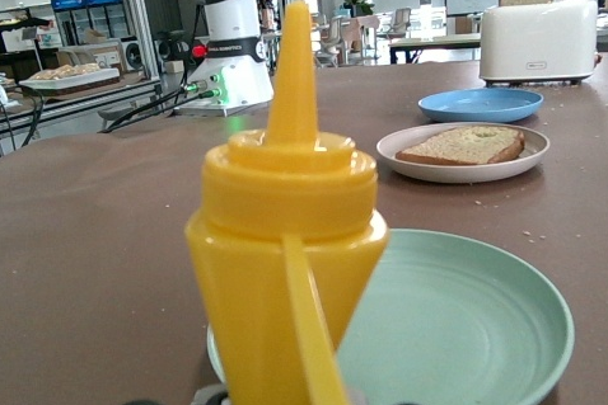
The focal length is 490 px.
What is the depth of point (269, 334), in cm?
9.5
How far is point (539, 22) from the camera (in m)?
0.997
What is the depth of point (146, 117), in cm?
109.6
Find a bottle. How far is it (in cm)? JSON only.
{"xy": [288, 177], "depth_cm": 9.0}
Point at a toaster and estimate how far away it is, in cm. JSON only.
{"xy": [531, 41], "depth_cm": 101.5}
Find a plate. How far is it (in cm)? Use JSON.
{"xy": [461, 331], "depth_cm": 28.3}
